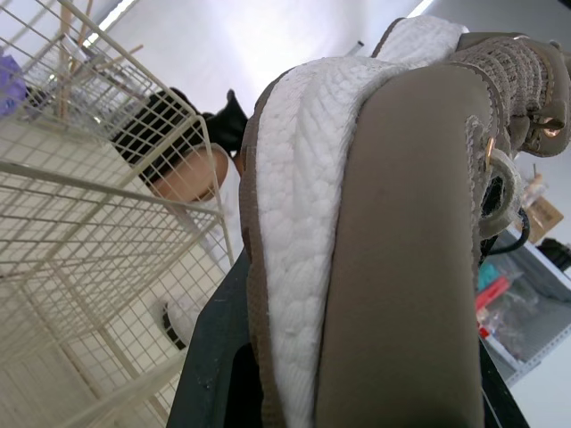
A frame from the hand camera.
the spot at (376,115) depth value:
2.4 in
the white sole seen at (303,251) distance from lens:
2.3 in
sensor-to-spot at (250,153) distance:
2.4 in
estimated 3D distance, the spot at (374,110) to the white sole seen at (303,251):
1.1 in
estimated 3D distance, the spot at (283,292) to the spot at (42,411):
11.7 in
